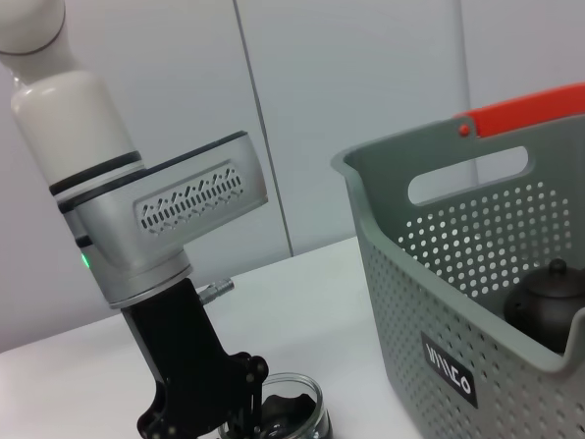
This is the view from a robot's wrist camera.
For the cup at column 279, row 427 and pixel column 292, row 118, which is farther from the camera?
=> Pixel column 292, row 118
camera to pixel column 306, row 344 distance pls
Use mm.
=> About 568mm
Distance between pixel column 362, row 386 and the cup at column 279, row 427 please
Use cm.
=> About 10cm
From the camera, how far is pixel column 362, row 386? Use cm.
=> About 49cm
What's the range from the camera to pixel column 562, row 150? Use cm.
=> About 50cm
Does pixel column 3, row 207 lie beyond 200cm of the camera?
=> No
